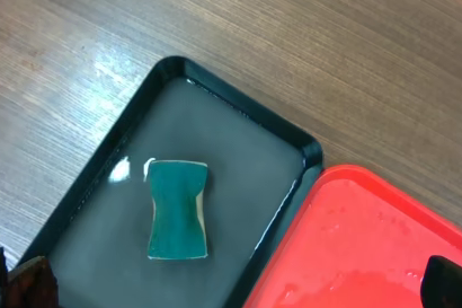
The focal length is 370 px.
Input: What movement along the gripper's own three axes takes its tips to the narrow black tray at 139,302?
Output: 97 mm left, 215 mm down, 177 mm forward.
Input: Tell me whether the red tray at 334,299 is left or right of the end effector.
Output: Right.
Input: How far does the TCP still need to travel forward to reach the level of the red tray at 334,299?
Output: 193 mm.
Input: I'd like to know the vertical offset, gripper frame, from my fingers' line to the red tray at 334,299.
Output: 228 mm down.
